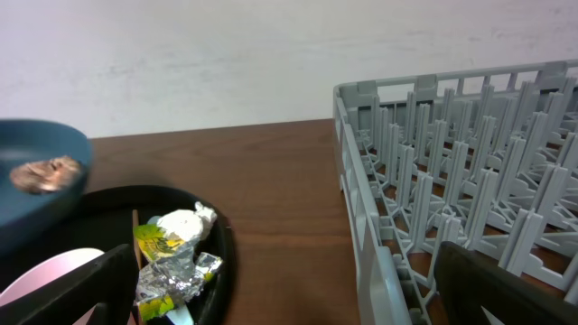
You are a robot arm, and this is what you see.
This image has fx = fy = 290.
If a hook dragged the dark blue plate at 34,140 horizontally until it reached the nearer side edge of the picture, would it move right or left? left
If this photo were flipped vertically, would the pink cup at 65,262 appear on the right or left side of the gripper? left
